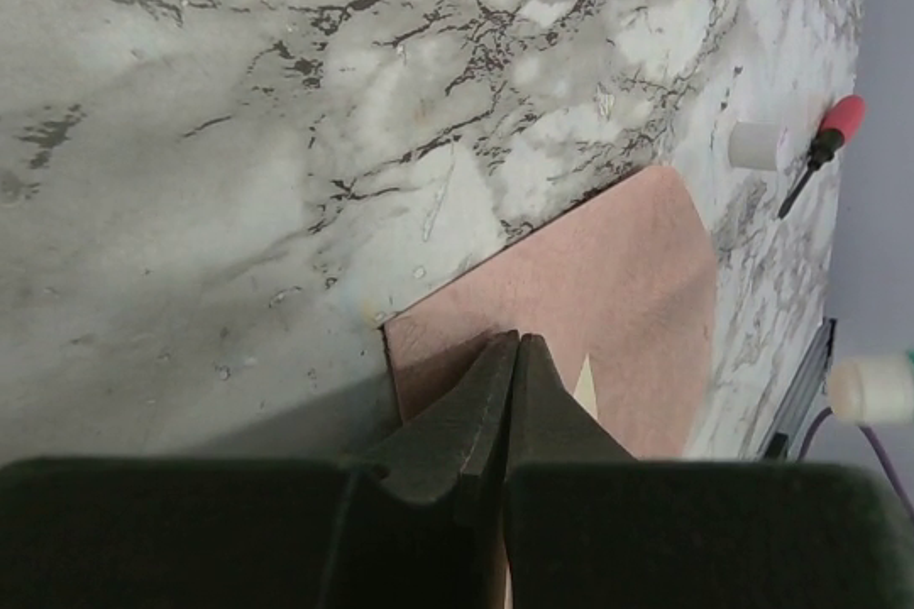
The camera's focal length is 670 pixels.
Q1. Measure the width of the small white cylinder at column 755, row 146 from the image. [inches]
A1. 0.7in

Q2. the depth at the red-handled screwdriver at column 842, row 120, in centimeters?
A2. 46.8cm

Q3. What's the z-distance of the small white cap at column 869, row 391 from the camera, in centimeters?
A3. 16.9cm

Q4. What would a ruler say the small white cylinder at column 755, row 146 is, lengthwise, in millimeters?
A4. 26mm

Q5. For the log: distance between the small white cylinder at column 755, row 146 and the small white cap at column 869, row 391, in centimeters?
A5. 14.0cm

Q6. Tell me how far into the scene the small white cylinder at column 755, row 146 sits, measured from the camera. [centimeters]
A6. 28.2cm

